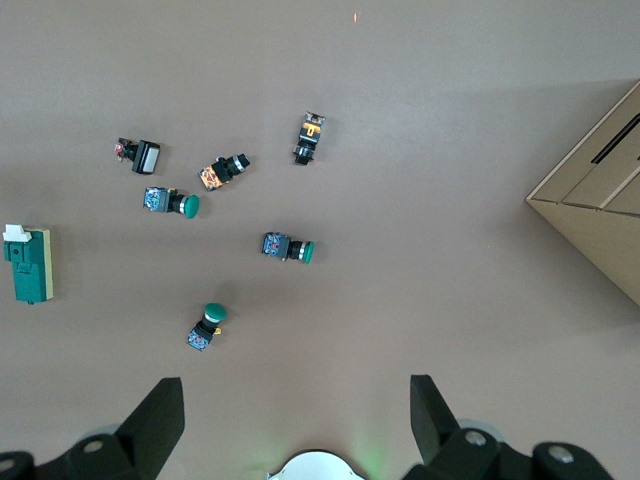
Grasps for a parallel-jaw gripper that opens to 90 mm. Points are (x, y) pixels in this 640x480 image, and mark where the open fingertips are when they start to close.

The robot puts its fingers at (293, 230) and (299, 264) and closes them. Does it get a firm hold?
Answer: Yes

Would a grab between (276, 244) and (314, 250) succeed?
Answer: No

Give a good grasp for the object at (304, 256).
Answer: [[285, 262], [293, 229]]

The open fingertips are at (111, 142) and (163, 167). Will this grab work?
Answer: Yes

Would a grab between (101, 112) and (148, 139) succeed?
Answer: No

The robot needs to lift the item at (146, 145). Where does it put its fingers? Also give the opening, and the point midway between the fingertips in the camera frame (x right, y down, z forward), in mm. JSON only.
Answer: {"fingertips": [[136, 178], [150, 132]], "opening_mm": 77, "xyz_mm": [-284, -137, 610]}

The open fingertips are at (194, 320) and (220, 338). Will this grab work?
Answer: Yes

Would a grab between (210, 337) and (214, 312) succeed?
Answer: No

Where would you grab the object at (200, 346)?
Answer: [[190, 312], [229, 339]]

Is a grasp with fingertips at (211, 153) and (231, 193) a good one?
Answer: Yes

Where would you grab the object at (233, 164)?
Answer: [[216, 154], [237, 184]]

